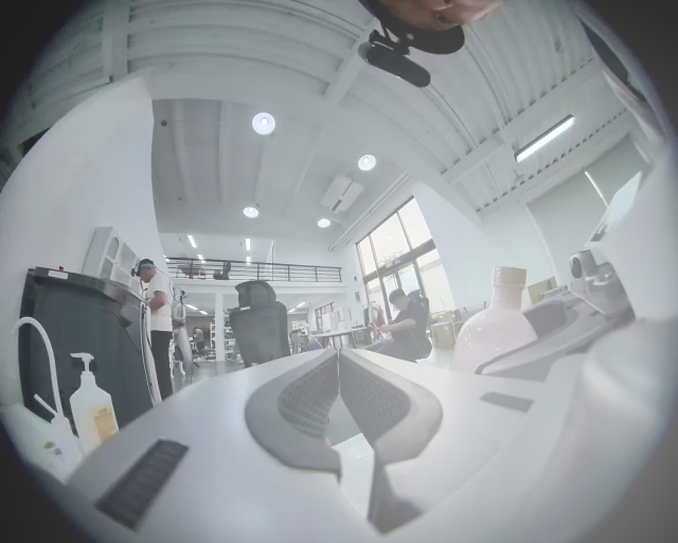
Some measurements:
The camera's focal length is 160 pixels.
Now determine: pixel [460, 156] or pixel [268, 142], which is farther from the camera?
pixel [268, 142]
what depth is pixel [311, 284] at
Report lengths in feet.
21.6 feet
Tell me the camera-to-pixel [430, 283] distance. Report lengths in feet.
13.6 feet
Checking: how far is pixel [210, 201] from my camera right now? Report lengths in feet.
16.2 feet
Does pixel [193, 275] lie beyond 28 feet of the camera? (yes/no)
no
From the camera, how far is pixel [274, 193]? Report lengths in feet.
17.4 feet
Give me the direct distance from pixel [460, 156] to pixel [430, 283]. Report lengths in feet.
11.0 feet
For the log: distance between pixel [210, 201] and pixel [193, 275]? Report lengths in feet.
9.3 feet
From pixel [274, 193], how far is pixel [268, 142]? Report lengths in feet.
6.4 feet
